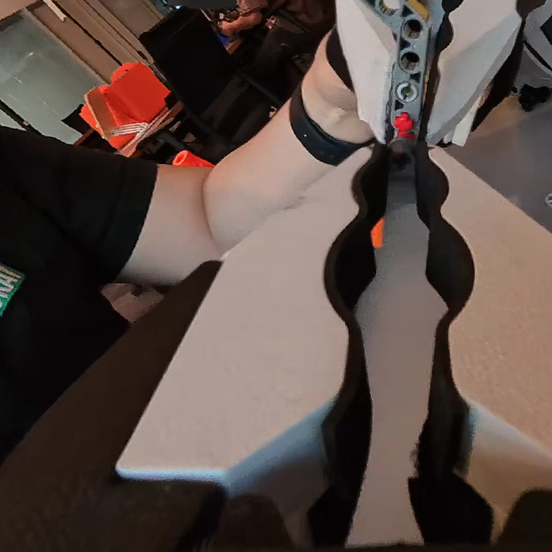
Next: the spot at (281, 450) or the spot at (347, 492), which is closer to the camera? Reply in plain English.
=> That would be the spot at (281, 450).
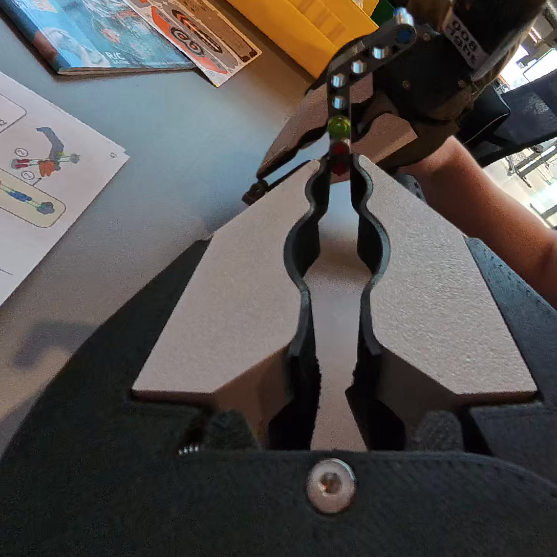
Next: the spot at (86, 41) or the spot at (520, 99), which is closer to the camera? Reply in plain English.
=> That would be the spot at (86, 41).
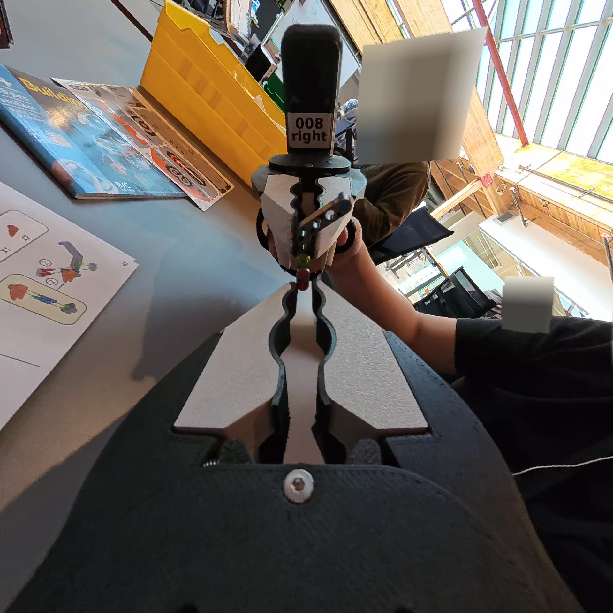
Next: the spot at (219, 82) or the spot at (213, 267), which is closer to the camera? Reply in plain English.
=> That would be the spot at (213, 267).
